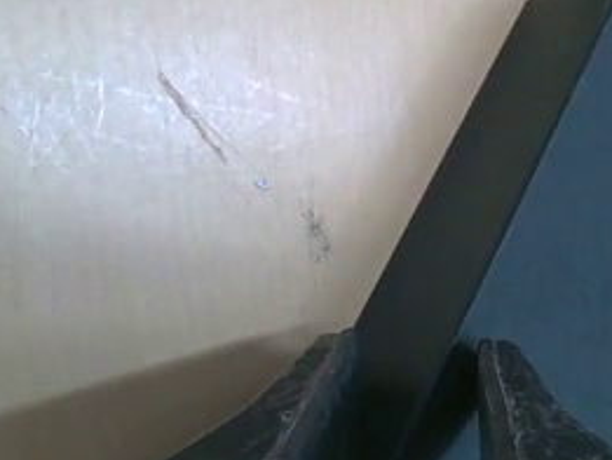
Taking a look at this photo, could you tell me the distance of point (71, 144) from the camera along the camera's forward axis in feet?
0.435

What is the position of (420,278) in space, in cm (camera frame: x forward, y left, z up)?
(15.8, -2.0, -0.8)

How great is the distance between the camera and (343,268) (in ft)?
0.526

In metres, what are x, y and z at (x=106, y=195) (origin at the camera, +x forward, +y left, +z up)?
(0.136, 0.028, 0.005)

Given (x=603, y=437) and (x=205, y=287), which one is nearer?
(x=205, y=287)

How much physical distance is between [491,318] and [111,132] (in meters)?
0.066

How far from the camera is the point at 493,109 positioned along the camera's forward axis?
6.79 inches

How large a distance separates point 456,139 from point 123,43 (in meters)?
0.067

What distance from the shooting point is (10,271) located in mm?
128

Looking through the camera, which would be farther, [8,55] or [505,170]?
[505,170]

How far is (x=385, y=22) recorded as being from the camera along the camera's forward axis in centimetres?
16.5

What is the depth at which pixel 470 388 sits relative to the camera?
14.6 centimetres

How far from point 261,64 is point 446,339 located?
5.3 centimetres

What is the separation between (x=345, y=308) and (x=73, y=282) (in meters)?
0.048

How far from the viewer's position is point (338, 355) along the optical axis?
0.135 m

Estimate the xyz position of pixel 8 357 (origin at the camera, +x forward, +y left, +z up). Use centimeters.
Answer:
(12.8, 3.9, -1.7)

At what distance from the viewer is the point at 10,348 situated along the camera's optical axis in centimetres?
12.8

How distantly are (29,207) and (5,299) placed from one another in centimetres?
1.2

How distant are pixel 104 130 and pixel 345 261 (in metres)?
0.047

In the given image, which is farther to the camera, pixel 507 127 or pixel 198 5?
pixel 507 127

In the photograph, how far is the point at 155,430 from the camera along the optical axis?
0.462 ft
